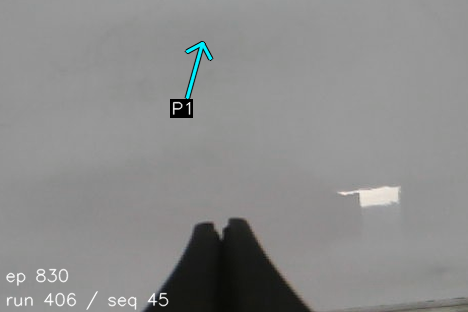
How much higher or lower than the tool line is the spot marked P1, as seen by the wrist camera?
23 mm up.
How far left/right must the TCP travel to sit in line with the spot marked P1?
10 mm to the left.
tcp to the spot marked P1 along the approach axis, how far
140 mm.
